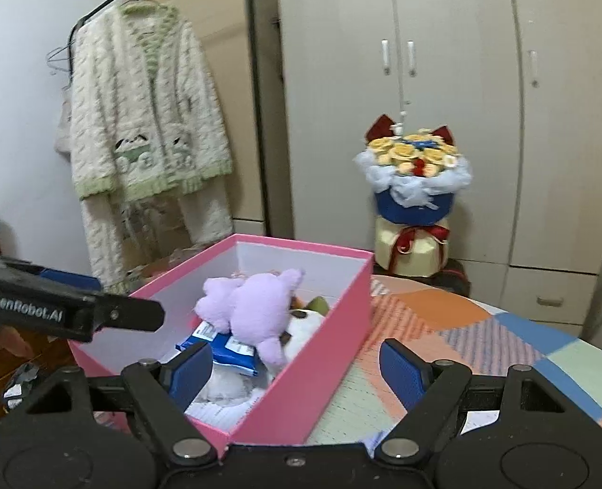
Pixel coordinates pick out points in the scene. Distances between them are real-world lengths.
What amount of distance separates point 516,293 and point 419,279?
0.41 m

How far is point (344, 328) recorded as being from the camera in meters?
0.34

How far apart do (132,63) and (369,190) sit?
822 millimetres

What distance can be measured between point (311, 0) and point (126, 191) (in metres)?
0.80

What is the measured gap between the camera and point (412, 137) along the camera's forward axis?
0.77 m

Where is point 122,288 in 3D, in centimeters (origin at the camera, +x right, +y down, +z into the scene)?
(-58.0, 13.7, 104.0)

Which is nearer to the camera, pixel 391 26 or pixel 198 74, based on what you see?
pixel 391 26

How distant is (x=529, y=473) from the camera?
0.04m

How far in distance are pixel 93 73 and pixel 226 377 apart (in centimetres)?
93.4

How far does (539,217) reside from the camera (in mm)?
870

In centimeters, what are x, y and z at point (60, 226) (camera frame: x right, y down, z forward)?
(-108.2, -9.9, 132.9)

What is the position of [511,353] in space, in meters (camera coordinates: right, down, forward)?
(0.272, 0.135, 0.380)

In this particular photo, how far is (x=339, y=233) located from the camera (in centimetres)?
112.2

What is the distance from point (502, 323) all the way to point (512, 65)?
0.74 m

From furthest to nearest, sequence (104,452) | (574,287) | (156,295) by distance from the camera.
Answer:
(574,287) → (156,295) → (104,452)

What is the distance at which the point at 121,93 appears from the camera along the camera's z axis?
87.7 centimetres

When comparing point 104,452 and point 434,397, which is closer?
point 104,452

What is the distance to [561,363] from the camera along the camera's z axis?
1.148ft

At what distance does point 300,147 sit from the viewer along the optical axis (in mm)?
1070

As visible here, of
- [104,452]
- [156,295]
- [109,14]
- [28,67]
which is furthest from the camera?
[28,67]

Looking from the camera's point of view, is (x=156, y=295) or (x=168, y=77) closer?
(x=156, y=295)

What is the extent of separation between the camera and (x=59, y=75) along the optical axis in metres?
1.16

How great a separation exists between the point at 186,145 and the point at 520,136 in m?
1.04
